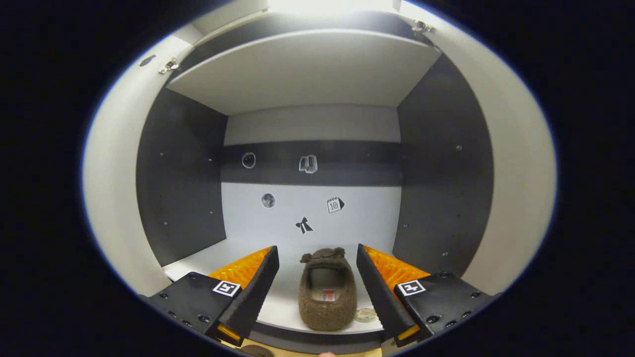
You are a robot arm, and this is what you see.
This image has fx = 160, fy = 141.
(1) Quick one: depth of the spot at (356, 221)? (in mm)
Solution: It's roughly 396 mm from the lens.
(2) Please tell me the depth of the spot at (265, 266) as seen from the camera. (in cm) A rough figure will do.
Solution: The camera is 10 cm from the spot at (265, 266).
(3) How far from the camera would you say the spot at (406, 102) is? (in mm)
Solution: The spot at (406, 102) sits about 287 mm away.
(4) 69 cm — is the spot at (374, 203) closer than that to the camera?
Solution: yes
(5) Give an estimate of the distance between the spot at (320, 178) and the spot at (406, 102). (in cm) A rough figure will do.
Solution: Around 31 cm.
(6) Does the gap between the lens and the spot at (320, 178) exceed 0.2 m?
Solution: yes
